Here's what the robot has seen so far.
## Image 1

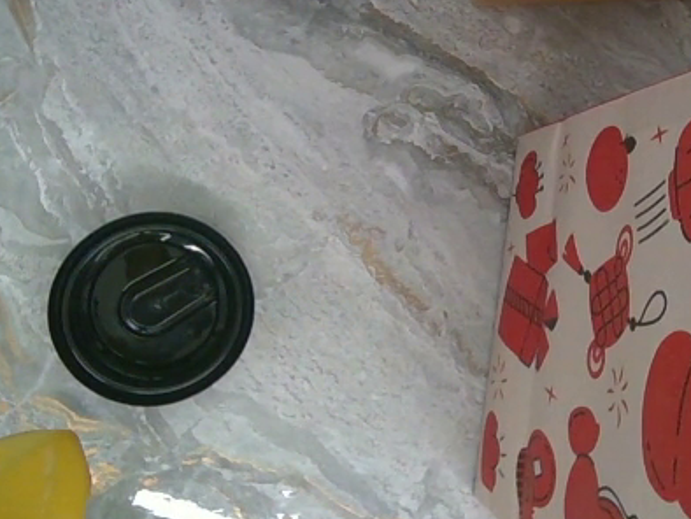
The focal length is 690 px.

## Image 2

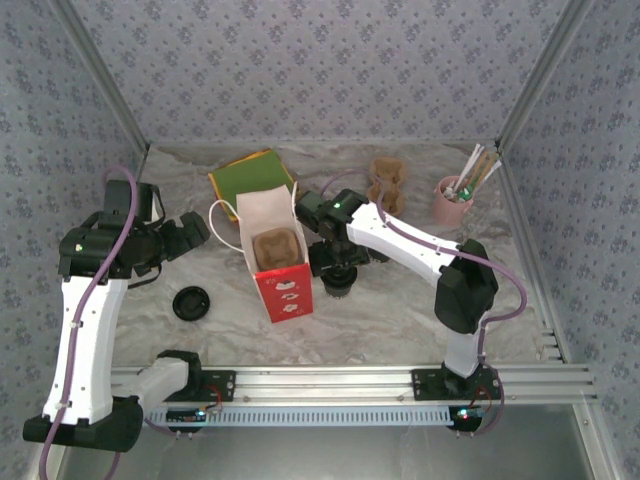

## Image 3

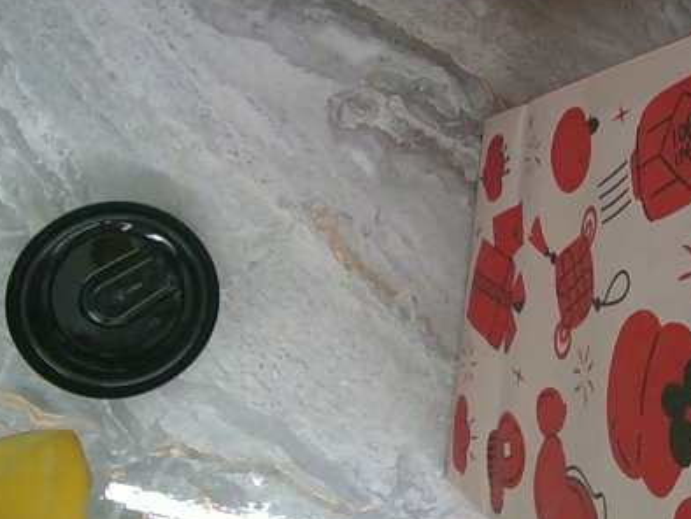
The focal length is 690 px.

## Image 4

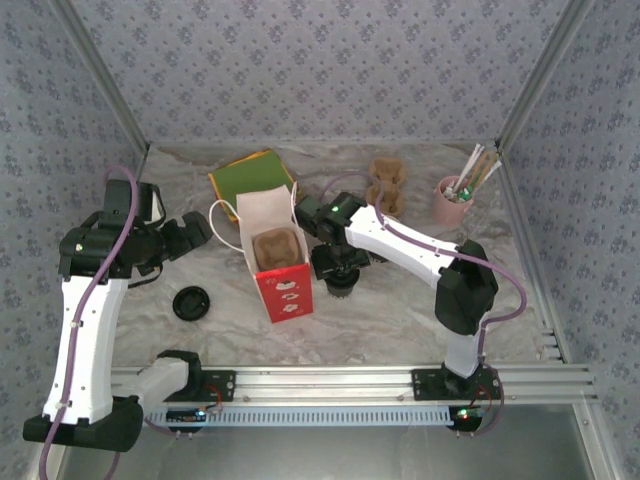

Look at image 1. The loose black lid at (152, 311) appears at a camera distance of 0.35 meters.
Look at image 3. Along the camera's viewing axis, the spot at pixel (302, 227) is 0.37 meters out.
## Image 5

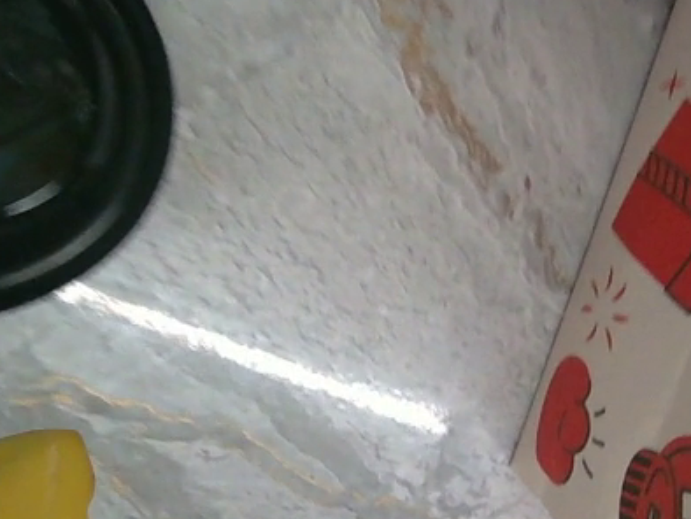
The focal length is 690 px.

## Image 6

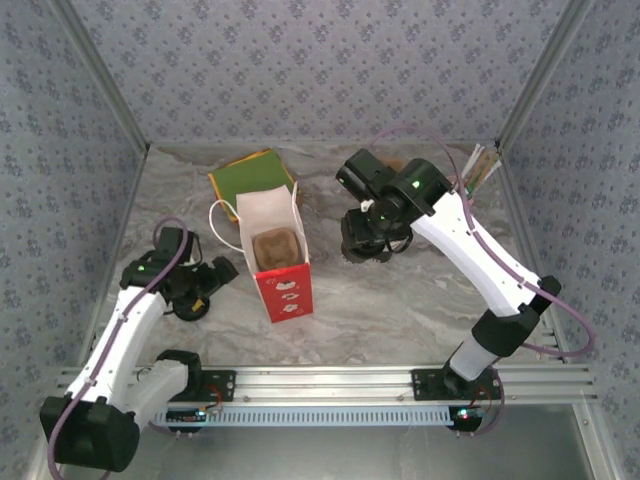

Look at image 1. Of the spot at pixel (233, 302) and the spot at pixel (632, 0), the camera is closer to the spot at pixel (233, 302).
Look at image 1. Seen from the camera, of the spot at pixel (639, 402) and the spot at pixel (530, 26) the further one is the spot at pixel (530, 26).
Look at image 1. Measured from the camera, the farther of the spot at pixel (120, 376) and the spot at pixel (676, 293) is the spot at pixel (120, 376).
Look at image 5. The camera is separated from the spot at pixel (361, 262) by 0.21 meters.
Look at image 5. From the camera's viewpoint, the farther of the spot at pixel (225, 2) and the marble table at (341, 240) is the marble table at (341, 240).
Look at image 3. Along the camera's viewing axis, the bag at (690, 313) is 0.20 meters out.
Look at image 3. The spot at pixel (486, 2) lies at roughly 0.39 meters from the camera.
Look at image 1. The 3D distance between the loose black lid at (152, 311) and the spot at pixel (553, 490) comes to 0.21 meters.
